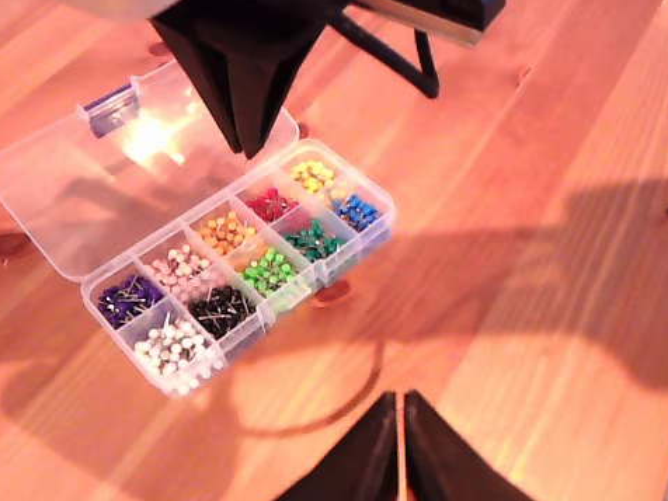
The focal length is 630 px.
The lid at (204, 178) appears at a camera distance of 32.5 cm.
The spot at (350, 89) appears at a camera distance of 36.0 cm.
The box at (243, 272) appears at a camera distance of 28.3 cm.
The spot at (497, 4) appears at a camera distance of 17.5 cm.
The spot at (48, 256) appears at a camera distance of 30.0 cm.
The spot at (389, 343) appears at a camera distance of 26.3 cm.
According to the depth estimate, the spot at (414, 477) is 10.6 cm from the camera.
